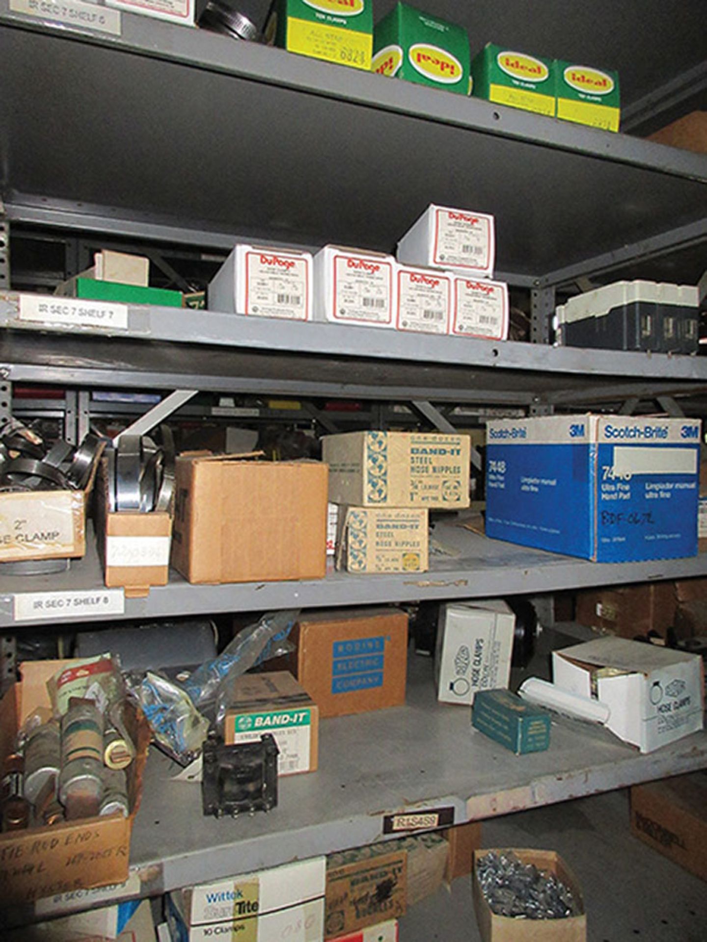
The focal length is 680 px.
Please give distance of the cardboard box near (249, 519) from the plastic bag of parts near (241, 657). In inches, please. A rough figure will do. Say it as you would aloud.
eleven inches
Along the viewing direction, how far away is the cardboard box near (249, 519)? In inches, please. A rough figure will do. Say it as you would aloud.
twenty-seven inches
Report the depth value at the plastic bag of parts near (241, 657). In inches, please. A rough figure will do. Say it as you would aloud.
thirty-five inches
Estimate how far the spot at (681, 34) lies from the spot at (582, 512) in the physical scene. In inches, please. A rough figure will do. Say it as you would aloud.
twenty-eight inches
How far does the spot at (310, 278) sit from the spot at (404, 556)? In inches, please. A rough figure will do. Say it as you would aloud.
twelve inches
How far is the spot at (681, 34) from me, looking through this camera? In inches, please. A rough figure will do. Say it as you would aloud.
thirty-eight inches
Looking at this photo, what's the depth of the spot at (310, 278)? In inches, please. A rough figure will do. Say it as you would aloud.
twenty-six inches
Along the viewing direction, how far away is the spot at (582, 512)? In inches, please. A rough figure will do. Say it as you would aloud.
thirty-three inches
